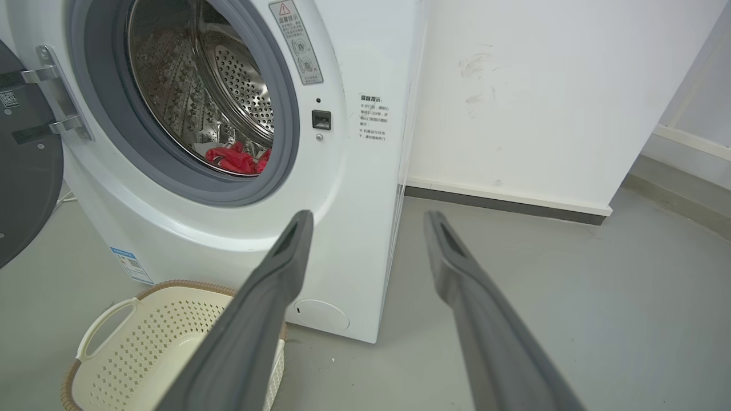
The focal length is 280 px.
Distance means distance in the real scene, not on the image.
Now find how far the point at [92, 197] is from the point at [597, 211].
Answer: 1340 millimeters
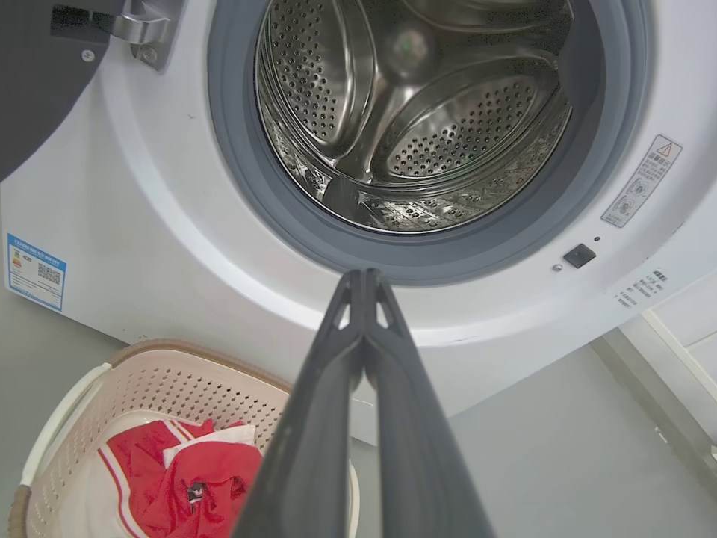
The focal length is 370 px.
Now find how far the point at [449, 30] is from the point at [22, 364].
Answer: 764 millimeters
